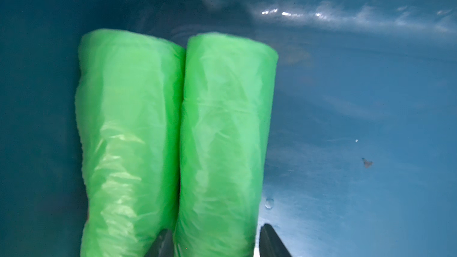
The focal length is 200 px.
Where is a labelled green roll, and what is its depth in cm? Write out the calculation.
Location: (231, 64)
Edges: (180, 156), (263, 163)
Apparent span = √((263 - 180)² + (163 - 156)²) = 83 px
Actual span ≈ 3.4 cm
Depth = focal length · actual span / apparent span = 200 · 3.4 / 83 = 8.2 cm
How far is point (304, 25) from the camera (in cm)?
10.8
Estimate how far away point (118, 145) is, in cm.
8.1
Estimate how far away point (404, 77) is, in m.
0.113
